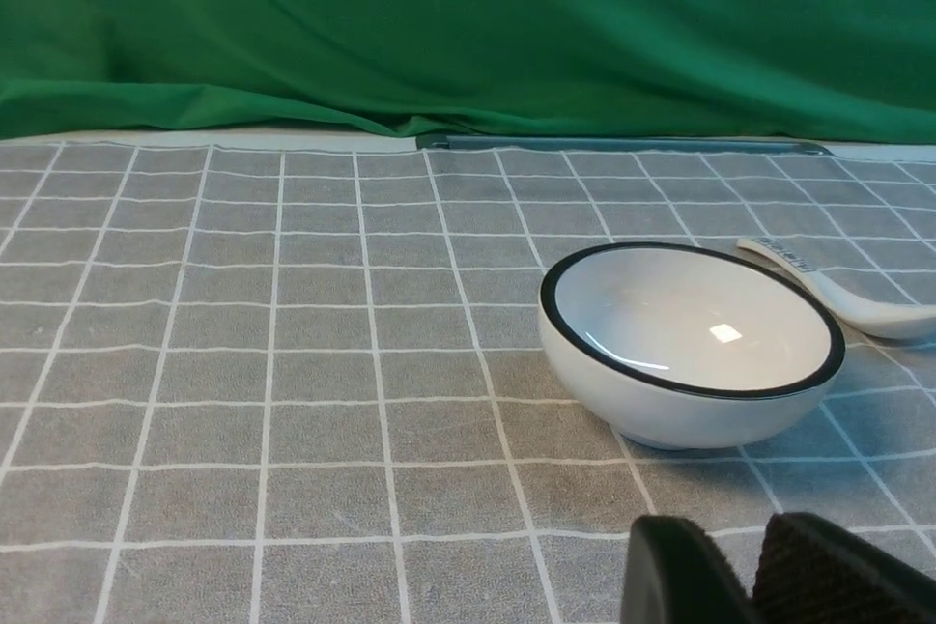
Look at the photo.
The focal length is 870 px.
Q1. How far apart, point to point, are the bowl seen at (691, 344) and the printed spoon seen at (897, 322) (cm)? A rough figure will do. Answer in JSON.
A1. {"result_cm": 13}

Q2. What does the bowl seen at (691, 344) measure across (cm)? A rough figure will do. Answer in JSON.
A2. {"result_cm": 11}

Q3. How far away from the viewer does the printed spoon seen at (897, 322) sit (cm)? A rough figure will do. Answer in JSON.
A3. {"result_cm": 42}

